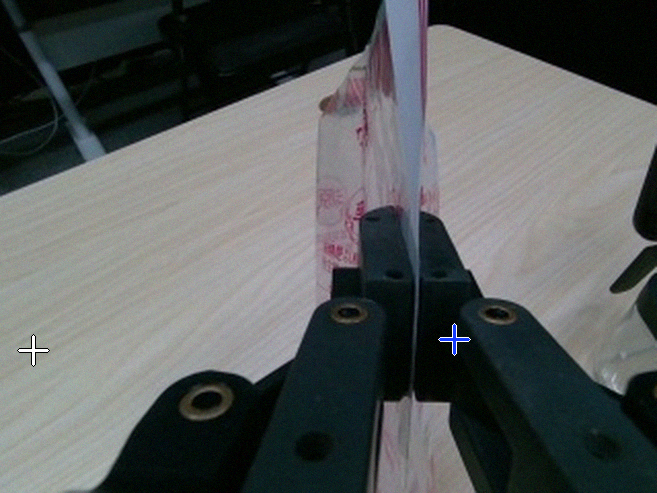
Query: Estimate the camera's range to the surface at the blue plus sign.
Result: The camera is 7.9 centimetres from the surface at the blue plus sign.
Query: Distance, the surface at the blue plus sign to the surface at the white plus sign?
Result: Close to 31.6 centimetres.
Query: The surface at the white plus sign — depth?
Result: That's 30.6 centimetres.
